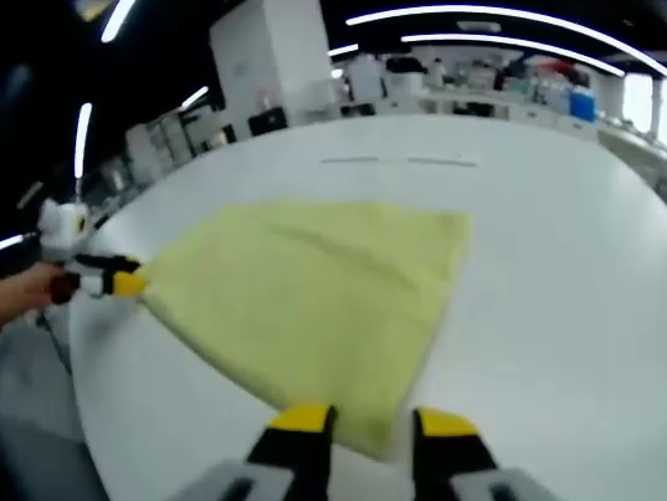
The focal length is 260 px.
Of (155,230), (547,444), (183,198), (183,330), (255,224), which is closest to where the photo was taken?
(547,444)

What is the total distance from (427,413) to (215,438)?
0.391ft

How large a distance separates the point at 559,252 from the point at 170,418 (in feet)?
1.001

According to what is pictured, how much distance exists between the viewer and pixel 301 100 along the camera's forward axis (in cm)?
239.9

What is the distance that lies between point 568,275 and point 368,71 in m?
2.454

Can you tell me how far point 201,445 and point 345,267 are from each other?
15.6 cm

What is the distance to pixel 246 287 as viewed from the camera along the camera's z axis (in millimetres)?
205

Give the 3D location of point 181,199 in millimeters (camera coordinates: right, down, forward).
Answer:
(-348, -125, 523)

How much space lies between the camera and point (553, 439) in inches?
2.47

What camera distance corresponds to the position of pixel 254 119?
8.012 feet

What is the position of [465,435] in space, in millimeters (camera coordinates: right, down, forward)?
(45, 65, 67)

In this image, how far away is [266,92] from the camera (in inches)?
92.43

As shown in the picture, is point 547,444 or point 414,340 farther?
point 414,340

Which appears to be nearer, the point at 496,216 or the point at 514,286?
the point at 514,286

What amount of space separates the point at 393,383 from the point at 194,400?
130 mm

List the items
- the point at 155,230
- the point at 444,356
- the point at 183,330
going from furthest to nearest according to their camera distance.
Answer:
the point at 155,230 > the point at 183,330 > the point at 444,356

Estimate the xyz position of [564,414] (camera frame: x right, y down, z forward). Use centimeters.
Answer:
(10.8, 7.5, 6.8)

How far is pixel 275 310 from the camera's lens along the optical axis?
17.7cm

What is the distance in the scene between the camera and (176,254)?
1.000 feet

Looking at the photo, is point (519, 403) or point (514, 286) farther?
point (514, 286)

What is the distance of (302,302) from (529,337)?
0.145 m

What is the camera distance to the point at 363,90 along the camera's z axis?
6.799 ft

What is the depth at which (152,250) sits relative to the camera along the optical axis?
1.184 feet
